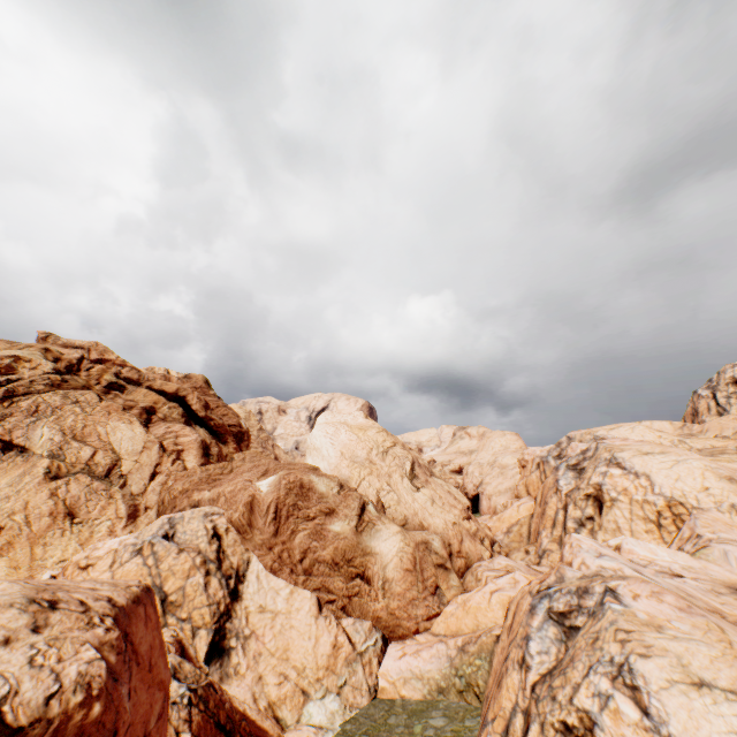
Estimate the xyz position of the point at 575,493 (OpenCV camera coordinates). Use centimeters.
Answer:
(1970, 1191, 3512)

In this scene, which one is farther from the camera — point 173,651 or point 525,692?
point 173,651

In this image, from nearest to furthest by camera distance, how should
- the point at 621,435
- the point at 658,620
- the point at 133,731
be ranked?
1. the point at 133,731
2. the point at 658,620
3. the point at 621,435

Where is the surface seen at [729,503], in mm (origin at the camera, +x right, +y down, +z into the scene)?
(25778, 9662, 26312)

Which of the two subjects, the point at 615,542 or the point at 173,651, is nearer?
the point at 173,651

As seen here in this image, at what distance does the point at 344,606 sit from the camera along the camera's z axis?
1017 inches

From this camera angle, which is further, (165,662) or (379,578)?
(379,578)

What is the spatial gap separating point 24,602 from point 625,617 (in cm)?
1675

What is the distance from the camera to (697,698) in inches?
397

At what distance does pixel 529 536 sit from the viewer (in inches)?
1818

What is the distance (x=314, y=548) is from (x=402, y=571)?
669cm

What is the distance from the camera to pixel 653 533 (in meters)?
28.4

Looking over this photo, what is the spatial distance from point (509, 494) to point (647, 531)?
3392 centimetres

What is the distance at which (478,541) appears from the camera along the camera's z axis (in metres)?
35.6

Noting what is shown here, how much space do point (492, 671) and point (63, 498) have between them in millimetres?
31343

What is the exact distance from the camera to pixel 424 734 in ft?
59.6

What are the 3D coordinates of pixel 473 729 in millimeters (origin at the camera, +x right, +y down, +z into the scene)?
(5178, 17742, 18109)

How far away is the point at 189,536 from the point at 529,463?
52880mm

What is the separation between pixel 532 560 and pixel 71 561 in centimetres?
3851

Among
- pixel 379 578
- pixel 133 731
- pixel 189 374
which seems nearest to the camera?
pixel 133 731

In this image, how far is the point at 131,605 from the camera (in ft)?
25.9

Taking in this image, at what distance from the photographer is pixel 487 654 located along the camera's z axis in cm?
2072

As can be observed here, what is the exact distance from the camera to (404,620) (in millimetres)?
26391
